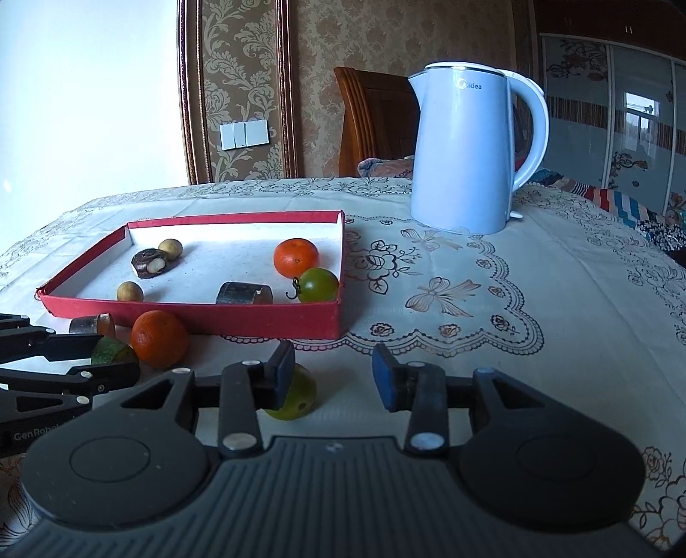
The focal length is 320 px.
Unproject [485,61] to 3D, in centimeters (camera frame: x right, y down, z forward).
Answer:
(110.4, -151.2, 174.4)

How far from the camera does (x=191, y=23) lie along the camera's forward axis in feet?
2.390

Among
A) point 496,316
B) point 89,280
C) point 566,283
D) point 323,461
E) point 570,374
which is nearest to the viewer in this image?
point 323,461

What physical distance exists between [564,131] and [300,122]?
308.3cm

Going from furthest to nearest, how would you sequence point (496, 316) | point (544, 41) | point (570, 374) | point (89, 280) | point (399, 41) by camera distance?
point (544, 41) → point (399, 41) → point (89, 280) → point (496, 316) → point (570, 374)

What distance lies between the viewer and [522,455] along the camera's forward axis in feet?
0.151

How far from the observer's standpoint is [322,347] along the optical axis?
226 millimetres

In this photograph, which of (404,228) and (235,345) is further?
(404,228)

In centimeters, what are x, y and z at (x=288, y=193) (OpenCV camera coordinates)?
(-8.4, -14.6, 58.7)

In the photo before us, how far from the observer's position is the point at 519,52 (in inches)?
75.93

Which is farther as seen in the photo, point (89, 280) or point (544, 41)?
point (544, 41)

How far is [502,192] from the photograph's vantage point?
1.282 feet

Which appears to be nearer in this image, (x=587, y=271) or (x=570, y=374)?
(x=570, y=374)

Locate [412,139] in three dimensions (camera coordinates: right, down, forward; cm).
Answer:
(37.8, -62.9, 140.2)

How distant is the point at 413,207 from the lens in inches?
18.17

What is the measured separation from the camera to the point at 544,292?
0.884ft

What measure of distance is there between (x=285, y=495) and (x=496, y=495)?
35 millimetres

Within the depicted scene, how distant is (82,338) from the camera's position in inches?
7.26

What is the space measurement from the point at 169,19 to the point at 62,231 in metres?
0.773

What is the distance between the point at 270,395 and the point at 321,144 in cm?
130.6

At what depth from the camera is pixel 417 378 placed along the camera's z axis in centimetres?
8.9

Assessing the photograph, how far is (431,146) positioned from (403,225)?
118 mm

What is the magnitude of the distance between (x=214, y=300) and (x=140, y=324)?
8.9cm
